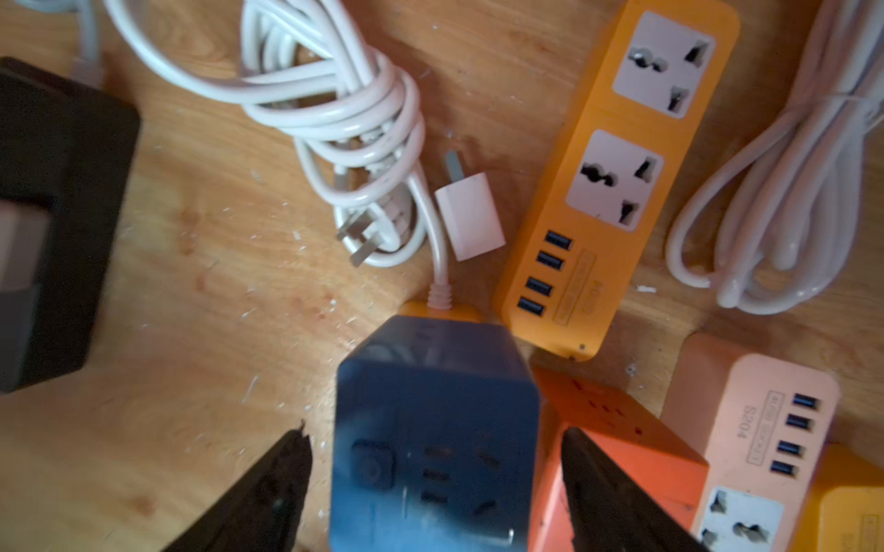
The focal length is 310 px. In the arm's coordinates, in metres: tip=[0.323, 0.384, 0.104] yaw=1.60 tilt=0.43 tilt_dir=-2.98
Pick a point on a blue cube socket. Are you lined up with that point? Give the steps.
Blue cube socket: pixel (437, 392)
Where the gripper would land: (435, 445)
Offset right in the picture: about 0.001 m
Offset up in the picture: about 0.018 m
Picture right, in the arm's axes = (cos(yaw), sin(yaw)) = (cos(1.60), sin(1.60)) = (-0.029, 1.000)
Picture up, in the arm's axes = (-sin(yaw), cos(yaw)) = (-1.000, -0.029)
Move = offset right * picture right + offset up * picture up = 0.001 * (-0.029, 1.000) + 0.018 * (-1.000, -0.029) = (-0.018, 0.000) m
New position = tip + move = (0.323, 0.384) + (-0.018, 0.000) = (0.305, 0.384) m
Length of the move = sqrt((-0.018)^2 + 0.000^2) = 0.018 m
Lined up (within 0.02 m)? 0.018 < 0.02, so yes
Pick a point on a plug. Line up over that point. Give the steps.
Plug: pixel (464, 200)
Where the gripper would land: (435, 445)
Offset right in the picture: about 0.010 m
Offset up in the picture: about 0.080 m
Picture right, in the arm's axes = (cos(yaw), sin(yaw)) = (cos(1.60), sin(1.60)) = (-0.029, 1.000)
Picture up, in the arm's axes = (-sin(yaw), cos(yaw)) = (-1.000, -0.029)
Move = offset right * picture right + offset up * picture up = 0.010 * (-0.029, 1.000) + 0.080 * (-1.000, -0.029) = (-0.080, 0.008) m
New position = tip + move = (0.323, 0.384) + (-0.080, 0.008) = (0.243, 0.392) m
Length of the move = sqrt((-0.080)^2 + 0.008^2) = 0.080 m
Already lined up (within 0.02 m)? 0.080 >= 0.02, so no
